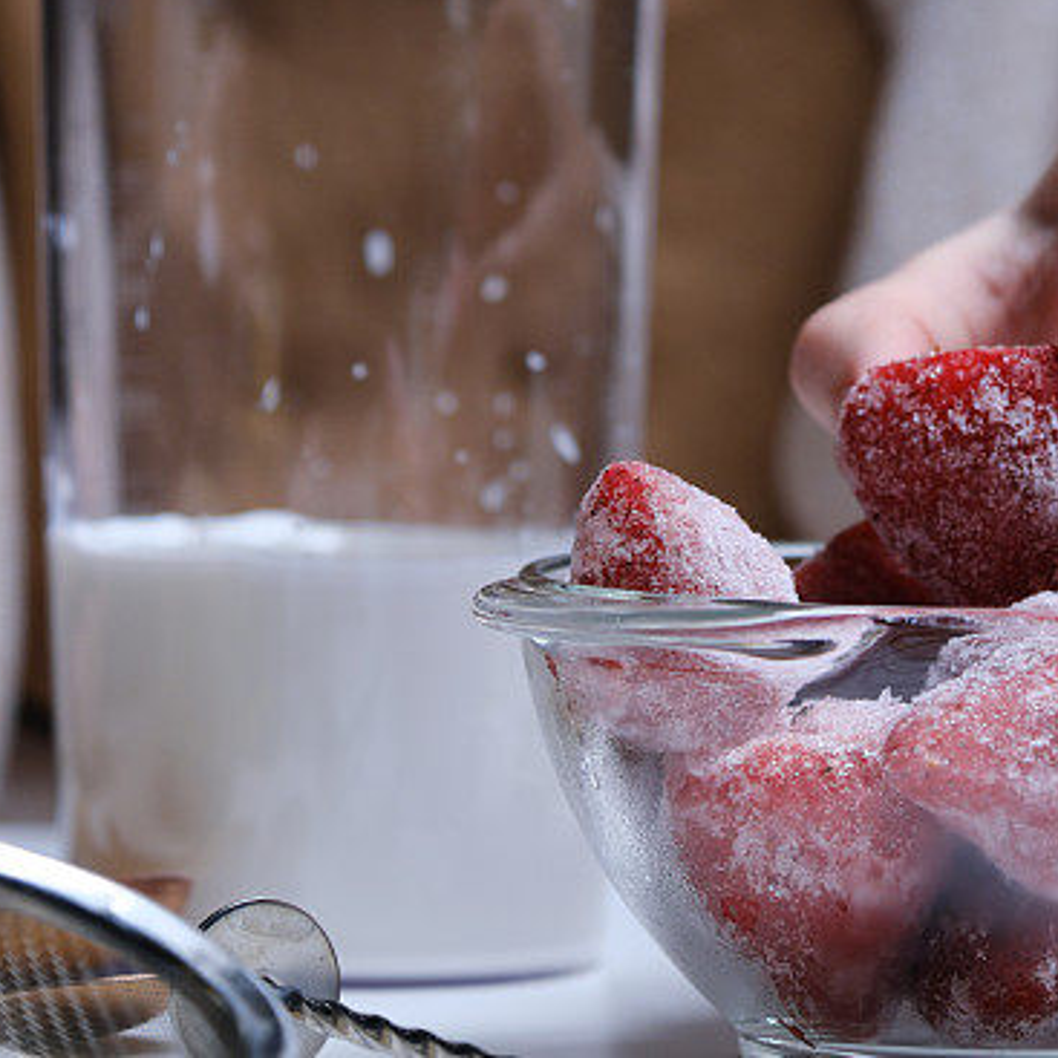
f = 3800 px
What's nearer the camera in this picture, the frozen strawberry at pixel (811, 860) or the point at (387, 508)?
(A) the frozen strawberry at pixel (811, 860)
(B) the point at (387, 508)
A
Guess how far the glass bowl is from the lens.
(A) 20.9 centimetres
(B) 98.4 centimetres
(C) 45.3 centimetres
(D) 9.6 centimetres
C
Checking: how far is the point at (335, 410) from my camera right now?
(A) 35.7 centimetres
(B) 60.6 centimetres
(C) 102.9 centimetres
B
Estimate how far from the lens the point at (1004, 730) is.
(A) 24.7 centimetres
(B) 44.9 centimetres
B
